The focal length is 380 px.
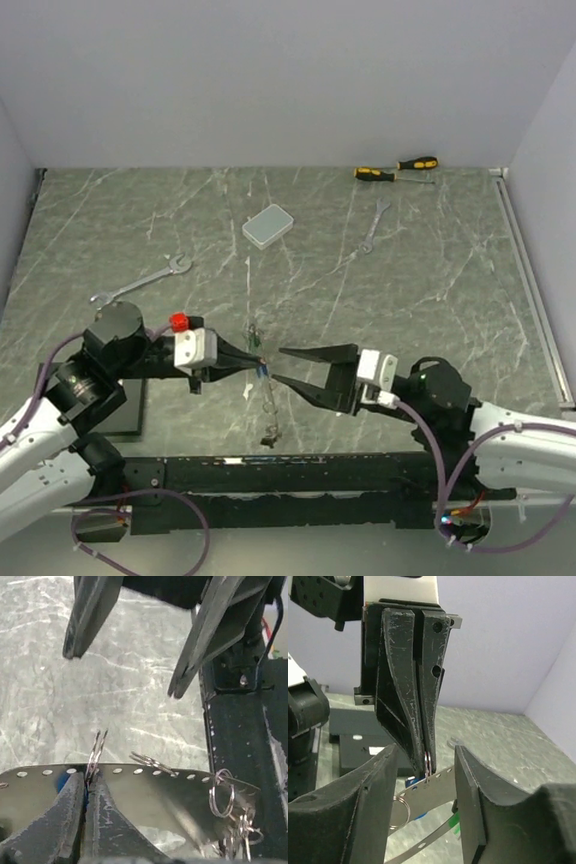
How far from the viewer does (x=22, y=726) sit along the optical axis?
0.466m

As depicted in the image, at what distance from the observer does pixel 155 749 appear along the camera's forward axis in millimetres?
432

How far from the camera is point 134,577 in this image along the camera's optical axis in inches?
7.40

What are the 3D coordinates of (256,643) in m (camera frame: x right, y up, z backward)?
(0.140, 0.096, -0.497)

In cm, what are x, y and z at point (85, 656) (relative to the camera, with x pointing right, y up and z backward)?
(-8.3, 8.8, -53.1)

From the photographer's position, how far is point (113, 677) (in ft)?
1.654

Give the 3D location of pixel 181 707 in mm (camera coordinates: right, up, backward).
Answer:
(44, 16, -467)

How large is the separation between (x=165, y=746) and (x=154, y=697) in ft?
0.246

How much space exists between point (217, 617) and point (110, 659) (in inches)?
15.83

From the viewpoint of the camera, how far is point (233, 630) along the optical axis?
0.178m

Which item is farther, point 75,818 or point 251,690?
point 251,690

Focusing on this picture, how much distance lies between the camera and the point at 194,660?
0.129 metres

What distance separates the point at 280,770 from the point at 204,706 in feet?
0.381

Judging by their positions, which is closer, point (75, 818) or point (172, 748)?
point (75, 818)

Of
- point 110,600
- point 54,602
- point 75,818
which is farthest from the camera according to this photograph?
point 54,602

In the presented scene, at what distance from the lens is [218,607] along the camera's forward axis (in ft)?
0.431

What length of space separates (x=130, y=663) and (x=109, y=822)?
1.435 ft

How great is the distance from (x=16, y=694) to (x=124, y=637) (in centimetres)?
17.4

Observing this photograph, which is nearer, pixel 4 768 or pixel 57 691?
pixel 4 768

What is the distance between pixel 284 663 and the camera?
19.33 inches

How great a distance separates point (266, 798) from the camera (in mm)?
387

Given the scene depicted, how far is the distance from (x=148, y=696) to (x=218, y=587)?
35.0cm

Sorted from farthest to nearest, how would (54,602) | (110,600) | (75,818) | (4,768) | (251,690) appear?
(54,602) → (251,690) → (4,768) → (110,600) → (75,818)
